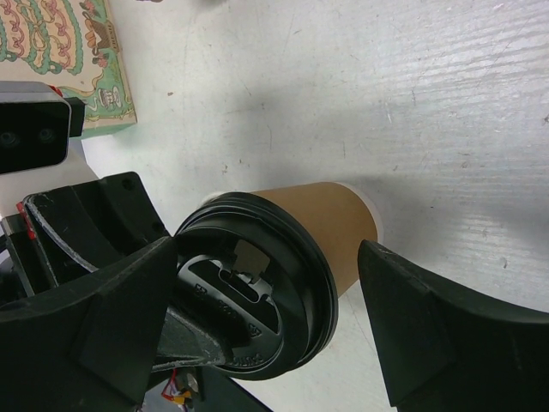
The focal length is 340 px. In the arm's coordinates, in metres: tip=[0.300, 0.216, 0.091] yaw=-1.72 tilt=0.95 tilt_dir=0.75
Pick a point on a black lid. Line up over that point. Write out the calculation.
Black lid: pixel (254, 269)
Spot straight below the gripper: (266, 247)
Error right in the image ≈ 0.007 m (as if seen from straight overhead; perspective puts the point's pixel left of the landing spot)
Error up in the image ≈ -0.004 m
Image right, in the arm's axes = (cos(yaw), sin(yaw)) = (cos(-1.72), sin(-1.72)) = (-0.149, -0.989)
Image up, in the arm's axes = (-sin(yaw), cos(yaw)) = (0.989, -0.149)
Move = error right × image right + error up × image up = 0.007 × (-0.149, -0.989) + (-0.004) × (0.989, -0.149) = (-0.005, -0.006) m
Target = tip + move = (0.300, 0.216) + (-0.005, -0.006) = (0.295, 0.210) m
Distance to move = √((-0.005)² + (-0.006)²) = 0.008 m
Already lined up (within 0.02 m)? 0.008 < 0.02, so yes
